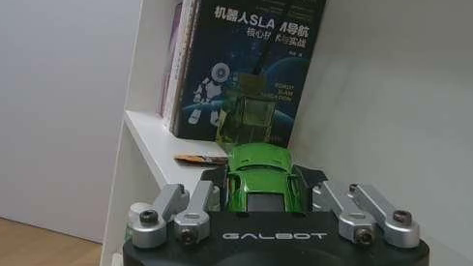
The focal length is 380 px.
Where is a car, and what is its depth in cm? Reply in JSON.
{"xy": [263, 162], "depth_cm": 20.4}
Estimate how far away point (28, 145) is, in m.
1.877
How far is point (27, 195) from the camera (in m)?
1.813
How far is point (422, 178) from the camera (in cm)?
39.3
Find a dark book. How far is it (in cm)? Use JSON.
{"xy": [240, 7], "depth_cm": 55.3}
